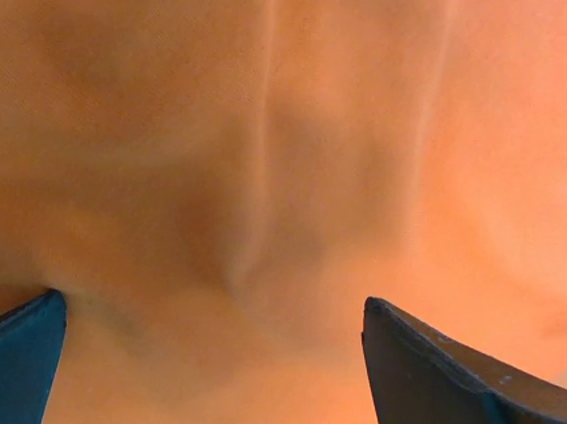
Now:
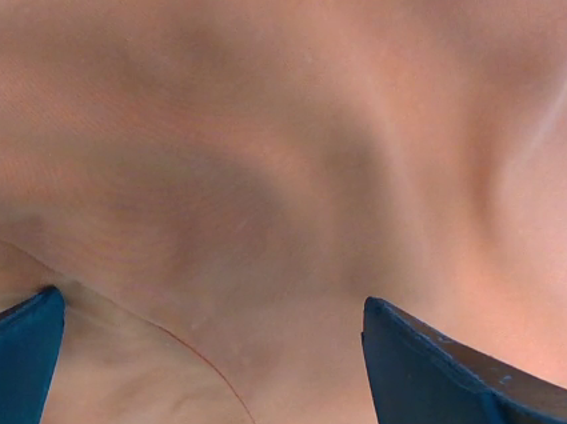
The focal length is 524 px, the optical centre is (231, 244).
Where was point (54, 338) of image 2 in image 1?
on the gripper
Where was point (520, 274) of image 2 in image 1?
[300, 337]
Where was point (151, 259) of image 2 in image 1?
out of view
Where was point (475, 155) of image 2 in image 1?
[208, 262]
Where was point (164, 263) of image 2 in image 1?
out of view
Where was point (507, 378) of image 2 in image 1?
on the gripper
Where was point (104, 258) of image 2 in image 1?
out of view
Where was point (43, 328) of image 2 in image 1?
on the gripper
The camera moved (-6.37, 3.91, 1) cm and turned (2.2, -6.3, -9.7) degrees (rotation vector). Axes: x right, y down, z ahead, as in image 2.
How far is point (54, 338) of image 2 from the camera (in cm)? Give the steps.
Match in image 1: it moves with the camera, so can't triangulate
Estimated depth ≈ 14.3 cm
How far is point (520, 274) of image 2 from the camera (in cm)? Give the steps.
Match in image 1: (300, 337)
Lens distortion: small
Corrected for the turn = (300, 337) rotated by (-2.2, 6.3, 9.7) degrees = (341, 375)
Parallax in x = 341 - 520 = -179 px
Pixels from centre = 341 - 231 = 110 px
Depth = (focal length · move right - pixels from centre · move ahead) / parallax = (524 · (-6.37) - 110 · 1) / (-179) = (-3337.88 - 110) / (-179) = -3447.88 / (-179) = 19.3 cm
